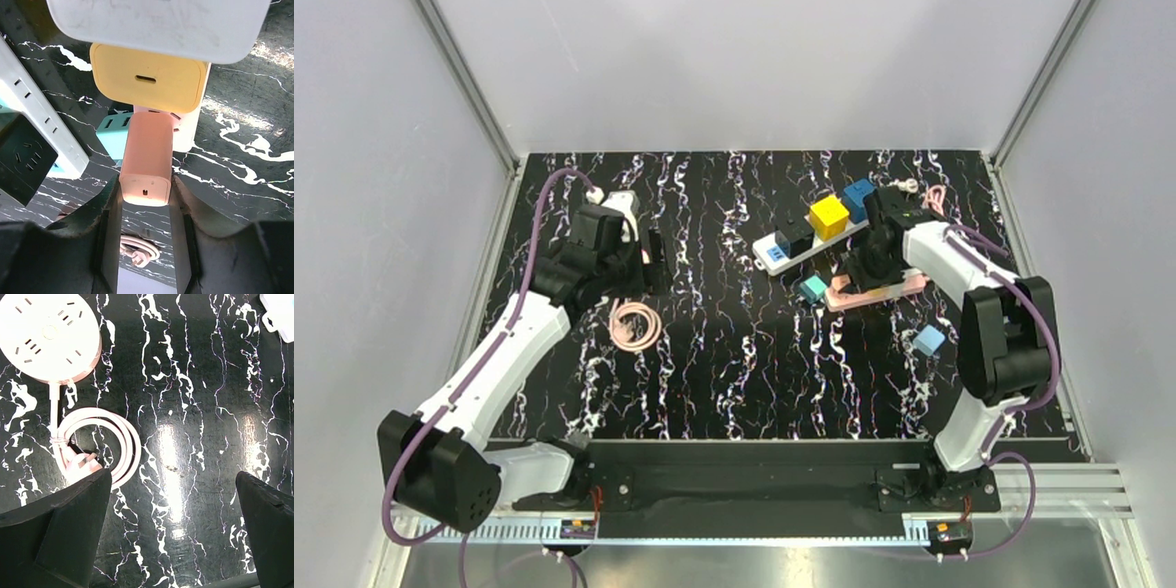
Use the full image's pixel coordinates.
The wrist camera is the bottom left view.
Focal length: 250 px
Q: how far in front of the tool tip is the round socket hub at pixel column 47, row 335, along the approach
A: About 16.8 centimetres.
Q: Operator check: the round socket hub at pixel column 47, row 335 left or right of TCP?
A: Left.
